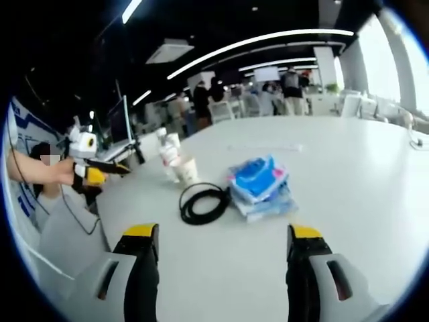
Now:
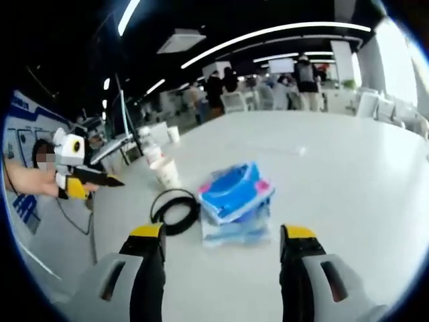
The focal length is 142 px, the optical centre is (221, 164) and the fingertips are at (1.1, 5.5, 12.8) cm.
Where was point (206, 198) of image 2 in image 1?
[238, 184]
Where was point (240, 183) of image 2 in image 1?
[262, 170]
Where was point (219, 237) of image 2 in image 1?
[258, 212]
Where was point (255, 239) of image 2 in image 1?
[287, 209]
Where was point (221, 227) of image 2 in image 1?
[256, 206]
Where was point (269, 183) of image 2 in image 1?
[283, 170]
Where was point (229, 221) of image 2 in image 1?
[261, 199]
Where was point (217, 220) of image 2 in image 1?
[251, 200]
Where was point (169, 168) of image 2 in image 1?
[191, 165]
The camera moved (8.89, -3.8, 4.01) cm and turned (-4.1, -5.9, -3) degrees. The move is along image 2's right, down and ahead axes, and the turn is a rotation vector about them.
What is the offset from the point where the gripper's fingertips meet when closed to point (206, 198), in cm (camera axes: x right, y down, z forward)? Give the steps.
Same point in image 1: (238, 184)
Lens distortion: small
Without the rotation = (238, 184) rotated by (4.1, 5.9, 3) degrees = (252, 175)
Disparity in x = 252 − 206 = 46 px
Pixels from centre = 252 − 221 = 31 px
Depth = (focal length × move right − pixels from centre × move ahead) ÷ disparity = (142 × 8.89 − 31 × 4.01) ÷ 46 = (1262.38 − 124.31) ÷ 46 = 1138.07 ÷ 46 = 24.7 cm
Right of the camera ≈ -2.8 cm
Down from the camera ≈ 6.2 cm
From the fingertips = (right, down, depth) − fingertips = (-2.8, 6.2, 24.7) − (1.1, 5.5, 12.8) = (-3.9, 0.7, 11.9) cm
Between the fingers? no
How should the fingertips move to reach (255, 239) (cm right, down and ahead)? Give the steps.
Same point in image 1: (287, 209)
Lens distortion: too large to triangulate
Depth ≈ 18.2 cm
Right of the camera ≈ 4.9 cm
Down from the camera ≈ 11.0 cm
From the fingertips = (right, down, depth) − fingertips = (4.9, 11.0, 18.2) − (1.1, 5.5, 12.8) = (3.8, 5.5, 5.4) cm
Between the fingers? no
